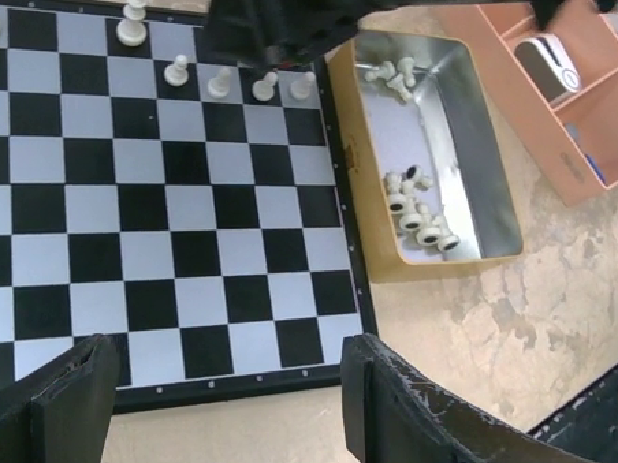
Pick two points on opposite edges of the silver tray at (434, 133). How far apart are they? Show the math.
Physical size ≈ 19.0 cm
Edges: (406, 34), (466, 261)
Size in pixels = √((466 - 406)² + (261 - 34)²) = 235 px
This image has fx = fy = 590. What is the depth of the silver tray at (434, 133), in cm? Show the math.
Depth = focal length · physical size / size in pixels = 590 · 19.0 / 235 = 47.7 cm
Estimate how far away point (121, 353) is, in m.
0.35
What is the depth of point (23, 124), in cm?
36.6
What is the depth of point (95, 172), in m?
0.37
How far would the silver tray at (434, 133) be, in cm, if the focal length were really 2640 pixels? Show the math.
Depth = focal length · physical size / size in pixels = 2640 · 19.0 / 235 = 213.4 cm
